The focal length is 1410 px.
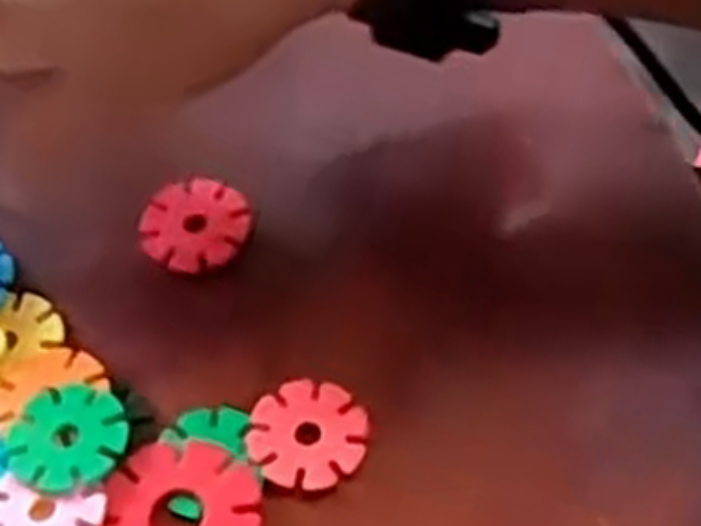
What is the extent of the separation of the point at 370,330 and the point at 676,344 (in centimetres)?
8.7

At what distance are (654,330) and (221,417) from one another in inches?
4.86

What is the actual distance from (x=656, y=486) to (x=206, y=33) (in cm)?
16.3

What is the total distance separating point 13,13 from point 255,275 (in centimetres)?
11.1

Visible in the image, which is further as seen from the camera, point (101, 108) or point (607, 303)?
point (607, 303)

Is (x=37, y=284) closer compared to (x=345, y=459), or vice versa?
(x=345, y=459)

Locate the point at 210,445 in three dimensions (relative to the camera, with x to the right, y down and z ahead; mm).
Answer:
(-37, 49, 384)

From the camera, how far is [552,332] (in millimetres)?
401

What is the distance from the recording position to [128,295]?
41.3cm

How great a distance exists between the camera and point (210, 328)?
0.406m

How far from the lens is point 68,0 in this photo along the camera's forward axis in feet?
1.113

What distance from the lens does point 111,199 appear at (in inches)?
17.22

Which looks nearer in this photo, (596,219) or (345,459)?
(345,459)

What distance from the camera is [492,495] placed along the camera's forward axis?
372mm

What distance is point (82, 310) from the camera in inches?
16.27

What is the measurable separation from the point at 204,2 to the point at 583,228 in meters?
0.143

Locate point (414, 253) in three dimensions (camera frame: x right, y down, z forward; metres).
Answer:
(0.019, -0.003, 0.422)

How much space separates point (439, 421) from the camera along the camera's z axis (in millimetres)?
387

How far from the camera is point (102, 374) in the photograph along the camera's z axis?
1.302 ft

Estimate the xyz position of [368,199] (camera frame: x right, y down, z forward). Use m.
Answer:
(0.006, -0.020, 0.435)

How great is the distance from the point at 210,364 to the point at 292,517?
0.172 ft
